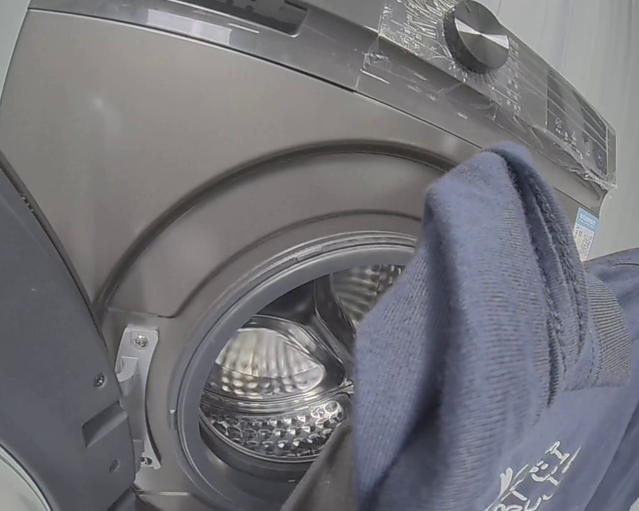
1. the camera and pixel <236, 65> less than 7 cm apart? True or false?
false
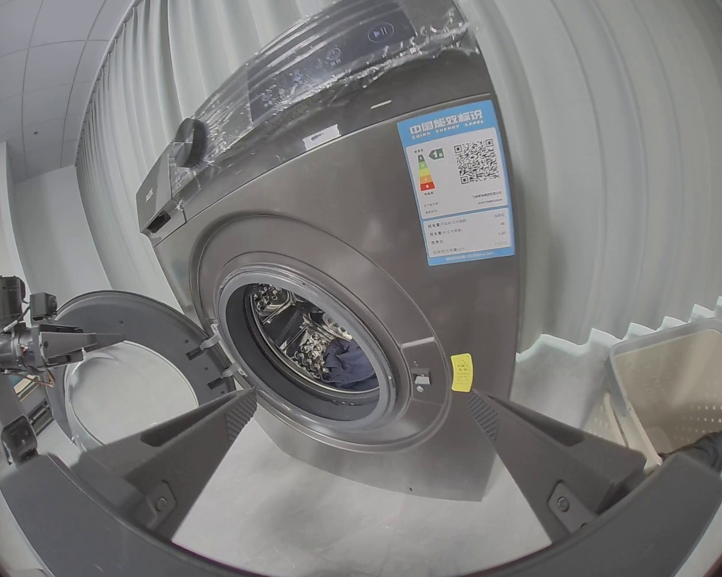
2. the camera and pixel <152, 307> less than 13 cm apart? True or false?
false
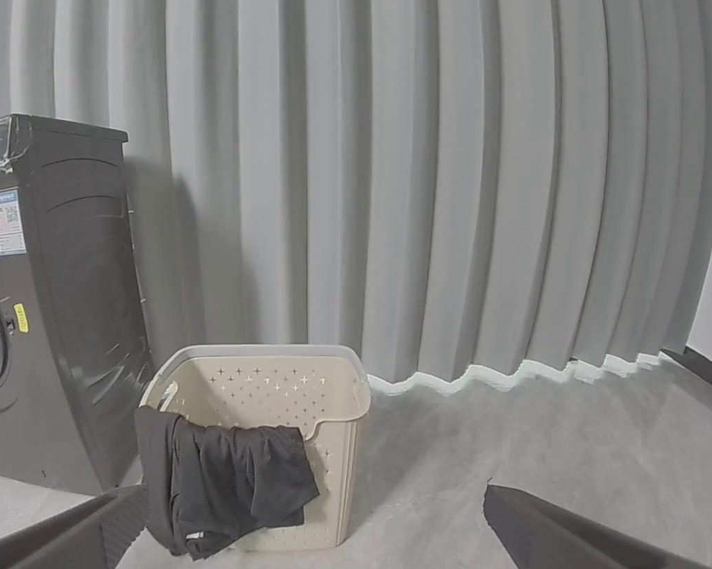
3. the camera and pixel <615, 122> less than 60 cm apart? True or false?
false
